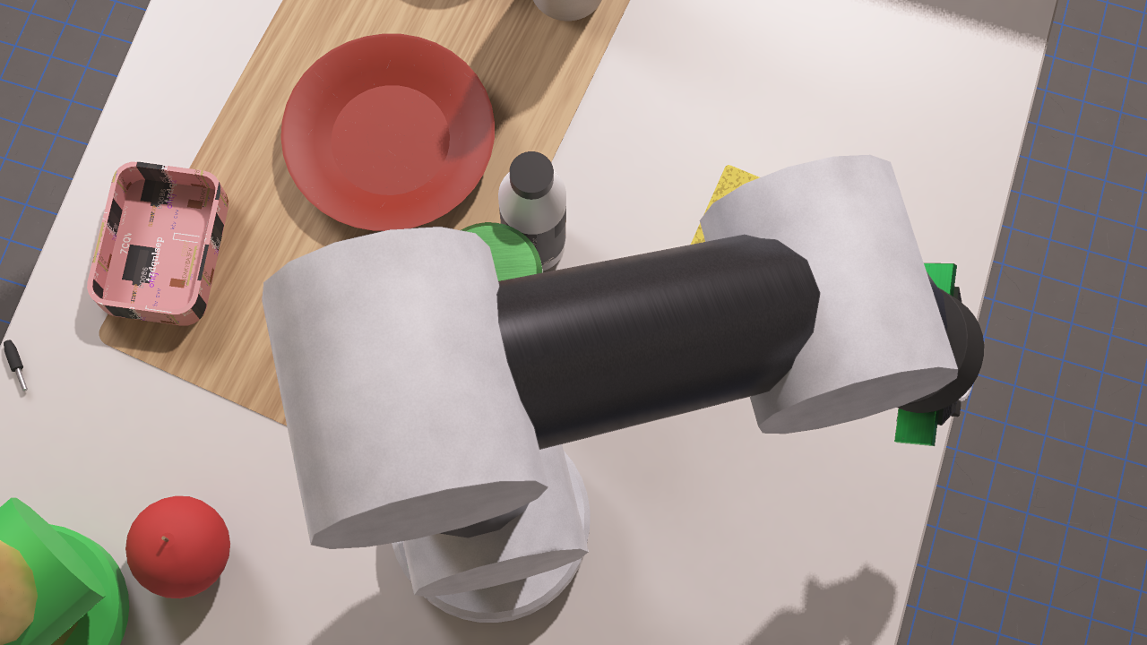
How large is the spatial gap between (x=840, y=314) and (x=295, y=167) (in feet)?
1.788

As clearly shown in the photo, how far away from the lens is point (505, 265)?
106.2 cm

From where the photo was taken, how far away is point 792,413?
79.6 cm

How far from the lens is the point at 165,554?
1.051 m

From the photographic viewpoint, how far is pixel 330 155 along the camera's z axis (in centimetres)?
119.6

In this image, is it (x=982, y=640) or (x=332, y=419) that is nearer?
(x=332, y=419)

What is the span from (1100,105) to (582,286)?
1.715 metres

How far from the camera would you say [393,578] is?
1112 millimetres

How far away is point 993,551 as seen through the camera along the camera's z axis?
6.741 ft

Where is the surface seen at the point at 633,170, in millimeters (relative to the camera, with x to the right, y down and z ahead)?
(46, -118, 1202)

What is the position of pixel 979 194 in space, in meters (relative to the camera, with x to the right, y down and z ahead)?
(0.315, -0.099, 1.199)

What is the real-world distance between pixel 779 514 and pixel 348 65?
18.77 inches

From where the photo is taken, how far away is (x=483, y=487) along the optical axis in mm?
659

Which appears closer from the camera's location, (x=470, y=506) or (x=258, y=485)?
(x=470, y=506)

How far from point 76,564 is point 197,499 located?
9.8 cm

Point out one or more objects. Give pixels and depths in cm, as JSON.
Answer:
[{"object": "plate", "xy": [387, 132], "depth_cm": 120.3}, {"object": "tray", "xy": [159, 244], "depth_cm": 117.6}]

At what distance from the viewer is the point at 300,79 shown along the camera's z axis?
1194 mm
